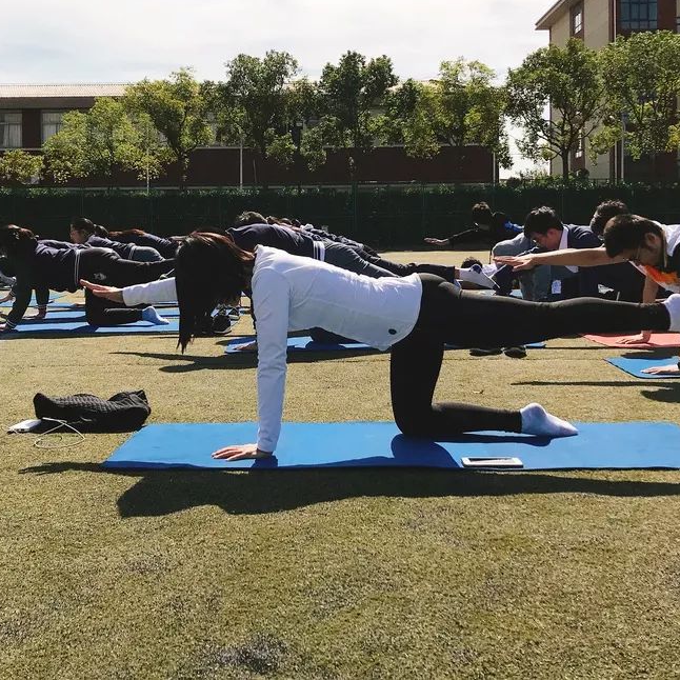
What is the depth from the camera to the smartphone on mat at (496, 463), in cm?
434.4
